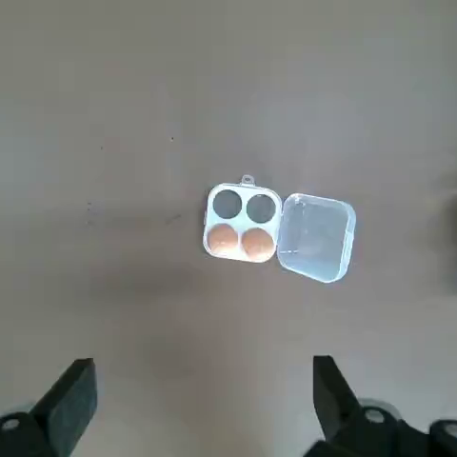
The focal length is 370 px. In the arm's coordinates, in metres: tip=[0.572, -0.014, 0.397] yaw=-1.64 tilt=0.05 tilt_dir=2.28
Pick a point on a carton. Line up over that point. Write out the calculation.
Carton: at (243, 221)
Going straight down, the gripper lands at: (231, 231)
Offset right in the image ≈ 0.016 m
Offset up in the image ≈ 0.012 m
Image right, in the arm's axes = (cos(yaw), sin(yaw)) = (cos(-1.64), sin(-1.64)) = (-0.069, -0.998)
Image up, in the arm's axes = (-sin(yaw), cos(yaw)) = (0.998, -0.069)
Move = offset right * image right + offset up * image up = 0.016 * (-0.069, -0.998) + 0.012 * (0.998, -0.069) = (0.011, -0.017) m
New position = tip + move = (0.572, -0.014) + (0.011, -0.017) = (0.583, -0.031) m
Distance to move = sqrt(0.011^2 + (-0.017)^2) = 0.02025 m
Already lined up (within 0.02 m)? 0.02025 >= 0.02, so no
